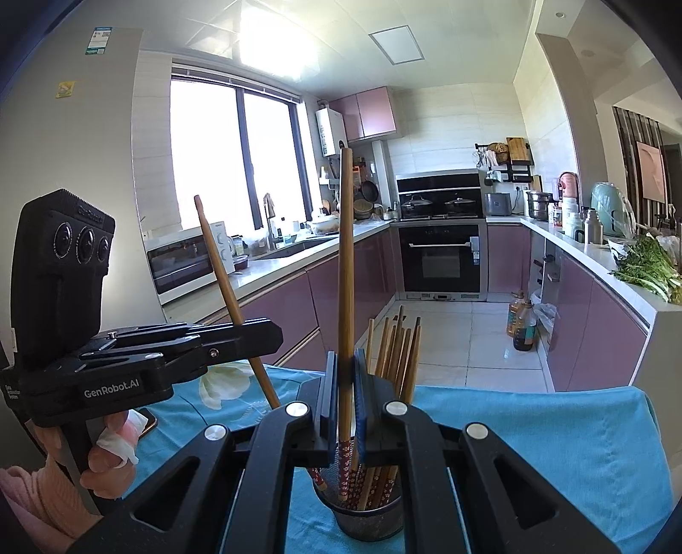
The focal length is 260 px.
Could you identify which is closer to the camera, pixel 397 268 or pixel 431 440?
pixel 431 440

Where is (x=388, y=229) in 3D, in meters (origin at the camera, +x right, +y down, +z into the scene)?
(0.424, -0.612, 2.351)

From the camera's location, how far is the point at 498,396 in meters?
0.312

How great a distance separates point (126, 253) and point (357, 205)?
8.298ft

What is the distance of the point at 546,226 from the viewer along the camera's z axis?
1269 mm

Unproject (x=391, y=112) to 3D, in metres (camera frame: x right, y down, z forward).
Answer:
(0.494, -1.847, 2.151)

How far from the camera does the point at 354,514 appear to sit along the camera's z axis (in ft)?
0.467

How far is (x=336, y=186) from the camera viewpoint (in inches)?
95.81

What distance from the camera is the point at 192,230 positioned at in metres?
0.876

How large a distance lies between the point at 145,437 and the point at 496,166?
3.016 metres

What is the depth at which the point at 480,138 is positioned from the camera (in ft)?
6.789

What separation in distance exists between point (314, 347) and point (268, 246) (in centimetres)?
75.6

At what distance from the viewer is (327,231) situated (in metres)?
2.142

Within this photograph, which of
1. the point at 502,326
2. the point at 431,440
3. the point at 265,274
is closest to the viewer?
the point at 431,440

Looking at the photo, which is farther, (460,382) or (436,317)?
(436,317)

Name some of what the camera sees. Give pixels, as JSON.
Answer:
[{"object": "phone", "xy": [147, 420]}]

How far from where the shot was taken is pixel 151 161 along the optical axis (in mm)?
906

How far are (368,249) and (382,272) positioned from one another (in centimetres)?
36.6
